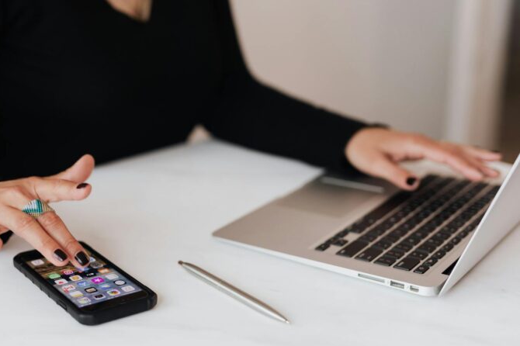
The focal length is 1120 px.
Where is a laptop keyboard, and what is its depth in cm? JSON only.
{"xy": [417, 224], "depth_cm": 109.4}
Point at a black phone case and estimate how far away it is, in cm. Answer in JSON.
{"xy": [81, 313], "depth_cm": 91.8}
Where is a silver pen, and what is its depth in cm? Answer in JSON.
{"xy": [234, 292], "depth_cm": 96.4}
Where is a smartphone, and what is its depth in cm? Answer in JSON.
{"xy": [88, 288], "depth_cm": 96.0}
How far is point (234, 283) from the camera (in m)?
0.992
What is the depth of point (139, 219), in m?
1.139
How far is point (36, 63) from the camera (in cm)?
129.9
